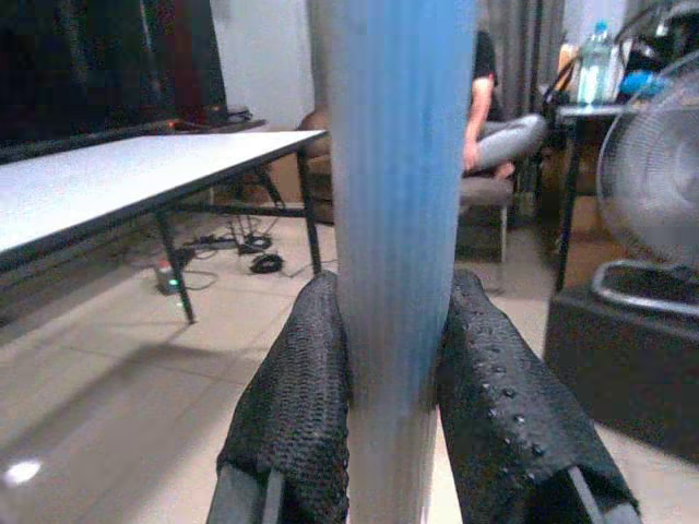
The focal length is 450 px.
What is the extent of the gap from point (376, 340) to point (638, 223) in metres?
1.025

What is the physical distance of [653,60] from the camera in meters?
1.193

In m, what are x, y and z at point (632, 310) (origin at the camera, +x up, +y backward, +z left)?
(-0.105, -0.913, -0.576)

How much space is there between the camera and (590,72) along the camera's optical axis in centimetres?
122.8

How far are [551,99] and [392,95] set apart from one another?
1.645 m

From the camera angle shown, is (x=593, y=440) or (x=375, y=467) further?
(x=375, y=467)

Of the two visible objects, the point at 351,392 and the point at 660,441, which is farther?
the point at 660,441

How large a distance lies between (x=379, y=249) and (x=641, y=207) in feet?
3.358

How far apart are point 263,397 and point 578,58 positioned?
1.475 meters

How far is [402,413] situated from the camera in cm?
8.3

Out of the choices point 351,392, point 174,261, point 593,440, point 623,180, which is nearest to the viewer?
point 593,440

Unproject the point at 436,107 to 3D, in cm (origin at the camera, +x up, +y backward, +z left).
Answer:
(2.0, -6.0, -1.1)

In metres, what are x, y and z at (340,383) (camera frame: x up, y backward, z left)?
(-0.018, -0.066, 0.002)

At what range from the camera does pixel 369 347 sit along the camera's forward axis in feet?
0.251

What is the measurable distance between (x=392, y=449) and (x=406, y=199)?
0.174 feet

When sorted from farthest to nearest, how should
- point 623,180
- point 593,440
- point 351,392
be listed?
point 623,180
point 351,392
point 593,440

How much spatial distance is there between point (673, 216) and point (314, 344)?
1.037 meters

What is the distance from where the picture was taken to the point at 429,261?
0.228 feet

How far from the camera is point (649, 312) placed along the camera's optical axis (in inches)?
35.43

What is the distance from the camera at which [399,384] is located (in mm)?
79

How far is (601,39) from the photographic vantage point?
1.142m

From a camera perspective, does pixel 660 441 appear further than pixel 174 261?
No

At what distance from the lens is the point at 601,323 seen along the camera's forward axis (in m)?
0.931
